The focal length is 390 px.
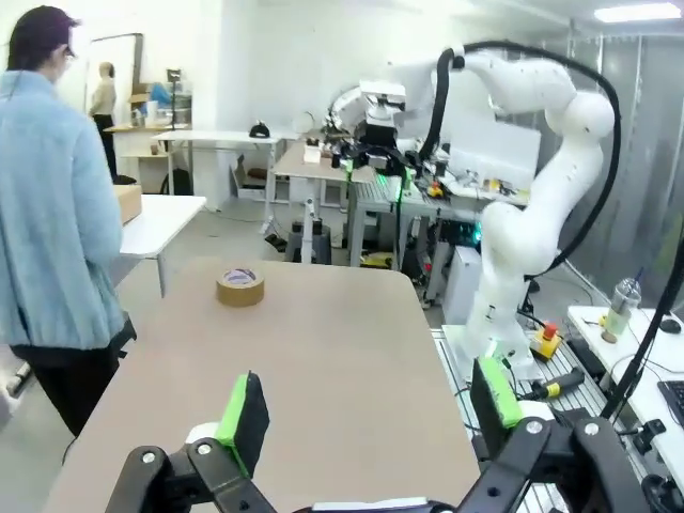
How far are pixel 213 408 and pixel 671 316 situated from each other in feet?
5.09

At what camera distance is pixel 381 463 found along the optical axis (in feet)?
1.62

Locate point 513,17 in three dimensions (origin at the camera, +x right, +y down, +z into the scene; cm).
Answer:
(227.4, -316.4, 398.7)

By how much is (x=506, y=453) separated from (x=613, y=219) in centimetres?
370.5

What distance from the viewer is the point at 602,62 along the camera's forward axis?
2.80 m

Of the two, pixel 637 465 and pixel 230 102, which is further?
pixel 230 102

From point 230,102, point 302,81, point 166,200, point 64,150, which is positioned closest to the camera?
point 64,150

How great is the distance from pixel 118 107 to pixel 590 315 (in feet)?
18.67

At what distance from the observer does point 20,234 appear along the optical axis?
56.8 cm

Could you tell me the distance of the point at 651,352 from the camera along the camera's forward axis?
0.89 m

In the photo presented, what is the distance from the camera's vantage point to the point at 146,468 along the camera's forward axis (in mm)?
84

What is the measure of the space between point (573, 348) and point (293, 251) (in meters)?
1.87

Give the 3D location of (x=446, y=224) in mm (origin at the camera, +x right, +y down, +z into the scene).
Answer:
(683, -226, 2404)

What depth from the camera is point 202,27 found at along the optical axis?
317.3 cm

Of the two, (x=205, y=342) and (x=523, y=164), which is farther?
(x=523, y=164)

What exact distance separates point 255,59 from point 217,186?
5.736ft

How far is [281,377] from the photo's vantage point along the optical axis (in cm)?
64.2

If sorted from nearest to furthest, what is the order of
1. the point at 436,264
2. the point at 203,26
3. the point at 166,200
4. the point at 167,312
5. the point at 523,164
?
the point at 167,312
the point at 166,200
the point at 523,164
the point at 436,264
the point at 203,26

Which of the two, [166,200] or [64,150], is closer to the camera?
[64,150]

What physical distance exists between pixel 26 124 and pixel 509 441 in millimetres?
827

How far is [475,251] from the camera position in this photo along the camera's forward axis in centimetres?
234.7

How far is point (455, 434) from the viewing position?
55.0 cm

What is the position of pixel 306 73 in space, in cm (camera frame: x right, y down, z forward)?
(-40.5, -230.6, 439.0)
